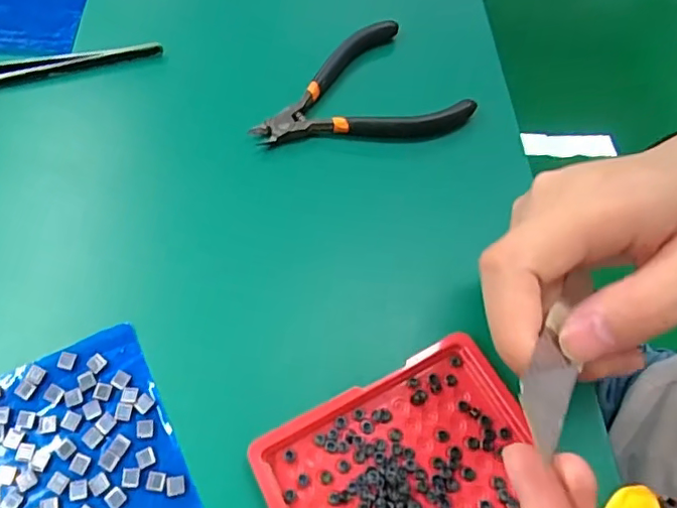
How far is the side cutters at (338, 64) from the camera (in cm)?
30.0
